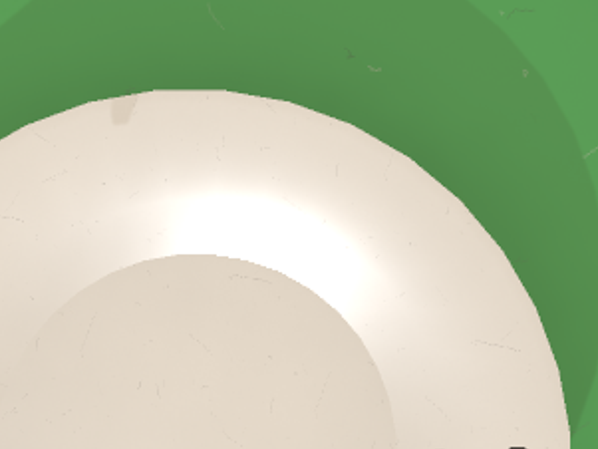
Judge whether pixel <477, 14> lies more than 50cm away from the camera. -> no
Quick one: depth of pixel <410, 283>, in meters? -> approximately 0.205m
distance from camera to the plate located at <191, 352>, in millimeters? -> approximately 210mm
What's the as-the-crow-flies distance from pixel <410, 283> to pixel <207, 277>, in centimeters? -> approximately 4.9cm
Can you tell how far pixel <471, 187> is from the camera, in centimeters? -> approximately 21.7cm
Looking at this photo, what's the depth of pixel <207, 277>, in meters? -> approximately 0.210m
